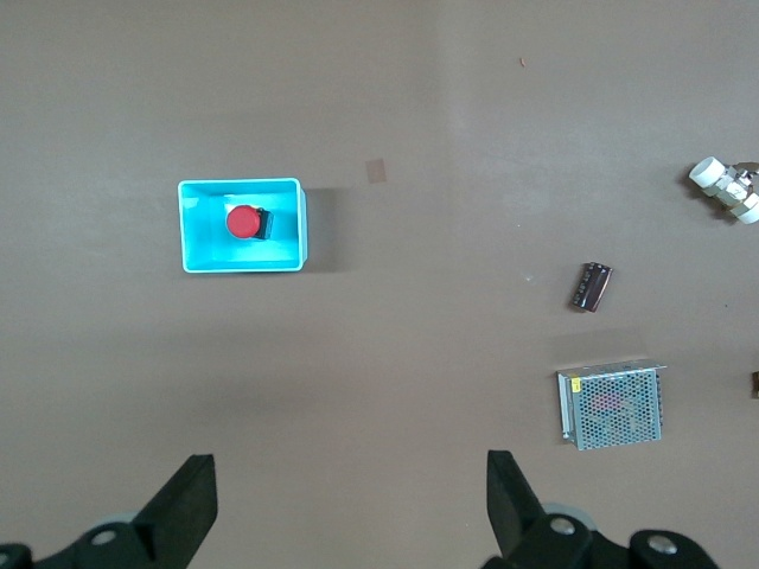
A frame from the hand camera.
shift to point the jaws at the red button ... 15.1 cm to the left / 11.0 cm up
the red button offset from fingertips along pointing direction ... 37.5 cm
